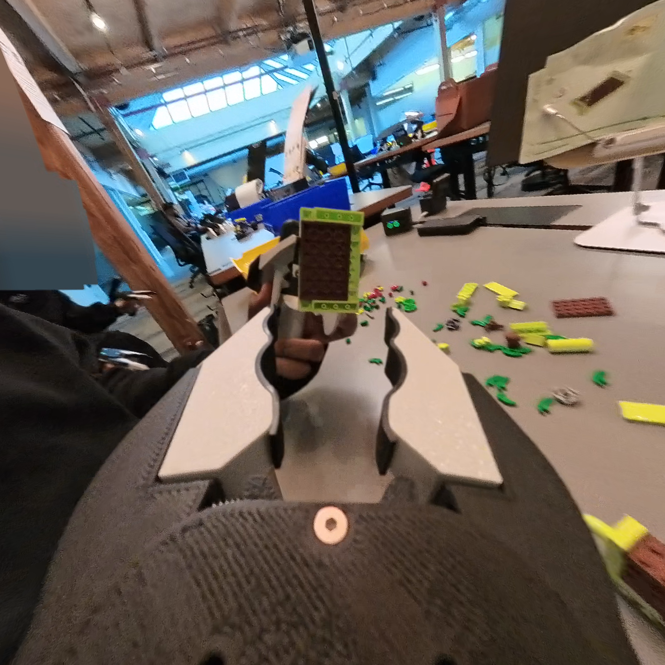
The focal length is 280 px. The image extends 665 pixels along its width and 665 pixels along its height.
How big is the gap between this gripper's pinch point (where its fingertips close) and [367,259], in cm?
56.5

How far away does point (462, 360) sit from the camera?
12.16 inches

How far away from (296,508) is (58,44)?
608.6cm

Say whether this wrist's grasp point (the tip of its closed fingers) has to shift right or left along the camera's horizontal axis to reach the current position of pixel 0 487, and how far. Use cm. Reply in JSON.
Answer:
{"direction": "left", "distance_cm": 20.5}

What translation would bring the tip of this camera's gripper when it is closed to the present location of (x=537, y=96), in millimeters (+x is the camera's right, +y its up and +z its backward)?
(262, 288, -204)

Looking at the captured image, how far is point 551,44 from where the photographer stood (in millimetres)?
340

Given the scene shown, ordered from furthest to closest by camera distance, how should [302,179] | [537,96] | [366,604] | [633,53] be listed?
[302,179] → [537,96] → [633,53] → [366,604]

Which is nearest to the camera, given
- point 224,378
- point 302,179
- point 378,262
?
point 224,378

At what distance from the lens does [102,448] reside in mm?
249

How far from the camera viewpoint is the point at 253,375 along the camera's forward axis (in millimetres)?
88

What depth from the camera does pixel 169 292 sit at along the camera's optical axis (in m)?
1.823

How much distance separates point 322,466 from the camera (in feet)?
0.844

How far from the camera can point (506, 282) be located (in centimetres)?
40.6

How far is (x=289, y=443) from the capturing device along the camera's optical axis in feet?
0.964

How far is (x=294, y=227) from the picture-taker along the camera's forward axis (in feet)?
1.049

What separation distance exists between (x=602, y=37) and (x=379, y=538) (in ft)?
1.698

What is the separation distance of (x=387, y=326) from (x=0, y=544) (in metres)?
0.242

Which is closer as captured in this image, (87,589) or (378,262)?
(87,589)

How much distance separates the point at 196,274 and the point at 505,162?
4756 mm

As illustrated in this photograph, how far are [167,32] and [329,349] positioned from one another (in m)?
6.491

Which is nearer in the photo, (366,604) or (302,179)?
(366,604)

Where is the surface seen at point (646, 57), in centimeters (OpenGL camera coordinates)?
(31.4, 27.5, -27.9)

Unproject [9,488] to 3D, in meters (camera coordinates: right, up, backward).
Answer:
(-0.203, -0.098, -0.176)

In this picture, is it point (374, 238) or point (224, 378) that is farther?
point (374, 238)

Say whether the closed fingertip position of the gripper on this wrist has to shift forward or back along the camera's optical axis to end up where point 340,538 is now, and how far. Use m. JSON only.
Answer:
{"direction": "back", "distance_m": 0.101}

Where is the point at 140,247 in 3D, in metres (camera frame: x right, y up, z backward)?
(-1.187, 0.527, -1.728)

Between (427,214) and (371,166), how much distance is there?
2634 mm
